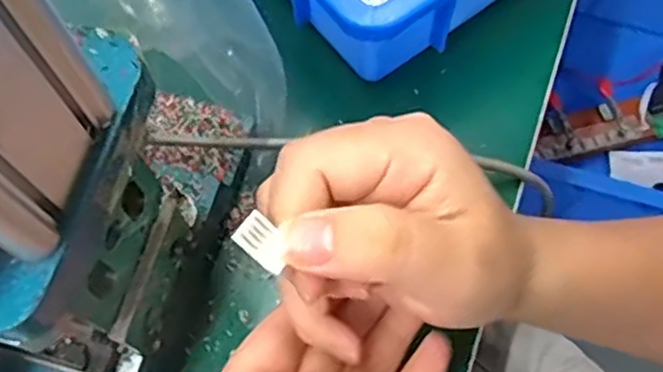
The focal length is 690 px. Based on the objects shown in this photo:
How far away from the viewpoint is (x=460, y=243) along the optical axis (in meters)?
0.218

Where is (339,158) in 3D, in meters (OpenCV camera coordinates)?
(0.003, -0.008, 0.216)

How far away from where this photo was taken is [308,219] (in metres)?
0.209

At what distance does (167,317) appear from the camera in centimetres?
34.3

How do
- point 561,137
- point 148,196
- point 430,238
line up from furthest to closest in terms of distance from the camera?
point 561,137
point 148,196
point 430,238

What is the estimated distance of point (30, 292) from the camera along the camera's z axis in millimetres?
177

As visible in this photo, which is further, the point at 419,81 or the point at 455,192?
the point at 419,81

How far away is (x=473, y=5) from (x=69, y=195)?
0.282m

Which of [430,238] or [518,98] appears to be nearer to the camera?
[430,238]

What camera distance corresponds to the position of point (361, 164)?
0.712 feet

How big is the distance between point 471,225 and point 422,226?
0.023m

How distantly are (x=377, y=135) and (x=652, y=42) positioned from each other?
930 mm

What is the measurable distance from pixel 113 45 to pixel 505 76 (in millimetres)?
258

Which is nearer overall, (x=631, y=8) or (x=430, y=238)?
(x=430, y=238)

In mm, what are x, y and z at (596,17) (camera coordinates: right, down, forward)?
(385, -245, 1007)

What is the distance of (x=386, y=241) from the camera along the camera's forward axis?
0.203 metres

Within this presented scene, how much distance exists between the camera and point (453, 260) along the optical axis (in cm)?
21.4

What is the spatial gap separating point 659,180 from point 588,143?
0.356 feet

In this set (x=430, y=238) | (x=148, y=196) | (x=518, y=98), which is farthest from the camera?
(x=518, y=98)

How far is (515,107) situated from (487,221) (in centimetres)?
18.1

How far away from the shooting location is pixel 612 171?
3.044 ft

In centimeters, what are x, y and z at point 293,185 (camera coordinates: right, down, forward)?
(-1.2, 0.0, 21.5)

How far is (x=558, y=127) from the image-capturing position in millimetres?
913
